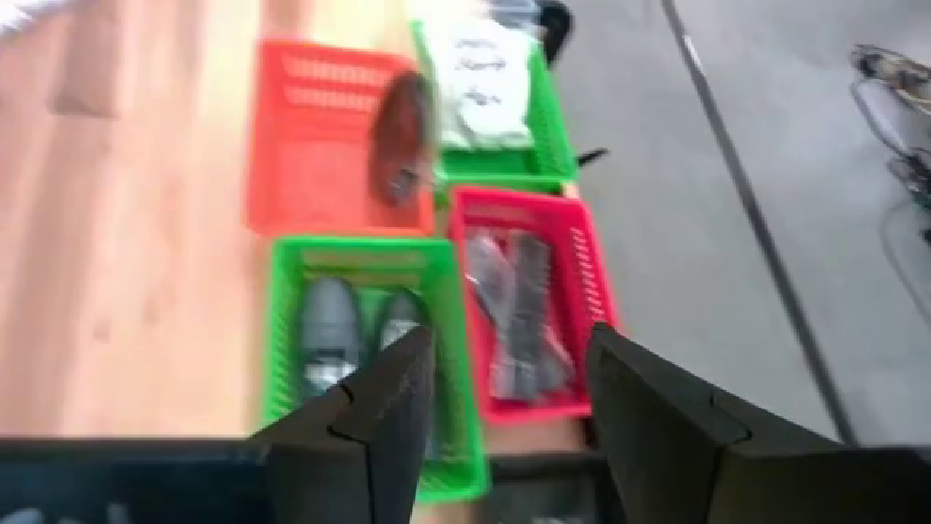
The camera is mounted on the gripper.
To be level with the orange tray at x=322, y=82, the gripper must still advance 29.0 cm.
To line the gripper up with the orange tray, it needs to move 12.0 cm left.
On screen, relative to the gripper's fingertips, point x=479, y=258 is higher.
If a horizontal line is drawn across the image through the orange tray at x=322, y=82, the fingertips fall below it.
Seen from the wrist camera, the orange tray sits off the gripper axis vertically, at 5.8 cm up.
